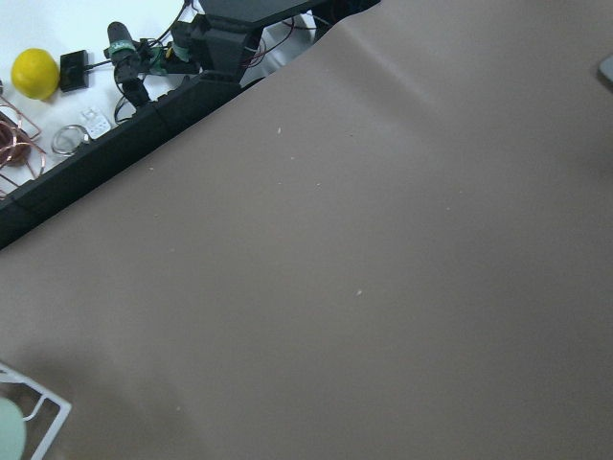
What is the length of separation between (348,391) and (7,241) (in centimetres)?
42.7

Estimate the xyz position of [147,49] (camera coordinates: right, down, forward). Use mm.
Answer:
(-245, -283, 687)

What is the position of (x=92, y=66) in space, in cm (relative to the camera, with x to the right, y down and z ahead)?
(-34.3, -26.6, 71.1)

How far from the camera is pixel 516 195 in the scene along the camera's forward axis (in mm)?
488

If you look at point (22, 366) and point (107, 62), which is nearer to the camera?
point (22, 366)

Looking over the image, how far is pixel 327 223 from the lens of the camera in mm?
497

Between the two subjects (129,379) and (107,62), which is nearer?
(129,379)

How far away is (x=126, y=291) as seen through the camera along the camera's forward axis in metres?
0.490

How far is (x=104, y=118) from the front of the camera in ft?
2.104

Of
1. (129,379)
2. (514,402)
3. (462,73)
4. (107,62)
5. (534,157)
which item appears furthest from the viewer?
(107,62)

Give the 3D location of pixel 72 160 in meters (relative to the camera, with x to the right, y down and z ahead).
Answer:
(-0.264, -0.081, 0.500)

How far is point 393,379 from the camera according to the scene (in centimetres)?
43.4

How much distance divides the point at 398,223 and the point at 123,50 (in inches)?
18.26

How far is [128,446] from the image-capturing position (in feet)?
1.425

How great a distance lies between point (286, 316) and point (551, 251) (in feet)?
0.930

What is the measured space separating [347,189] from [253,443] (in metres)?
0.281

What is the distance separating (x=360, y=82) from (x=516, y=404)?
39.8cm

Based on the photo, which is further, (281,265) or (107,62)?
(107,62)

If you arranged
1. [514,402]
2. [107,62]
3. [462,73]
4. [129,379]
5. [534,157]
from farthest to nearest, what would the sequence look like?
[107,62], [462,73], [534,157], [129,379], [514,402]

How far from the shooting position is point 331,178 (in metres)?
0.515

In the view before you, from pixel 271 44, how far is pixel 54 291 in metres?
0.458

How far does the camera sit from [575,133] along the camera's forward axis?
507 millimetres

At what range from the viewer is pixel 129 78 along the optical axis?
2.024 feet
